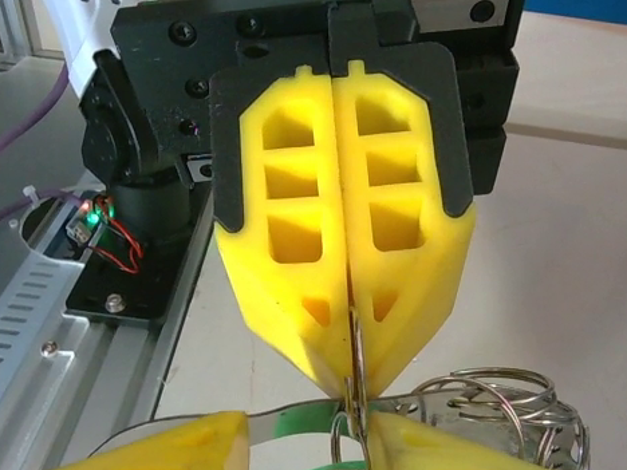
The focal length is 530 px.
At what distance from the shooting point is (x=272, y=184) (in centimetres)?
10.6

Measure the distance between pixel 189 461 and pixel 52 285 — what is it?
0.353 metres

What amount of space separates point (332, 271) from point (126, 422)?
26.2 cm

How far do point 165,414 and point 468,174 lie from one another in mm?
271

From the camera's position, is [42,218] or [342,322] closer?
[342,322]

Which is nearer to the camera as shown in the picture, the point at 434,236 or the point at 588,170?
the point at 434,236

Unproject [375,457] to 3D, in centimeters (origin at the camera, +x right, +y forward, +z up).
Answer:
(1.0, 8.5, -3.6)

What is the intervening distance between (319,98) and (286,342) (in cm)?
5.0

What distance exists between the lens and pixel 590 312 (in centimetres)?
42.5

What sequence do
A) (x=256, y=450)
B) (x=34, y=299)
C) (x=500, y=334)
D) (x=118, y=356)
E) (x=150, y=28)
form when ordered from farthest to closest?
(x=500, y=334) → (x=34, y=299) → (x=118, y=356) → (x=256, y=450) → (x=150, y=28)

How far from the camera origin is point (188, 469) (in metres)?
0.069

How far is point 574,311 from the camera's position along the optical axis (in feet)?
1.390

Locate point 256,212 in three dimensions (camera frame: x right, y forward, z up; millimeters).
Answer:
(-11, 101, 4)

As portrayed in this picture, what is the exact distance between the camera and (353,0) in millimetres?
124

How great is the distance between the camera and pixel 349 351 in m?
0.093

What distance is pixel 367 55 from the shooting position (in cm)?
11.6

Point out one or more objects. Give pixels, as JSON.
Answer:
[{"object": "ring wire", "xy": [354, 363]}]

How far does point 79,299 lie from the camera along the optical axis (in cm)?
36.2
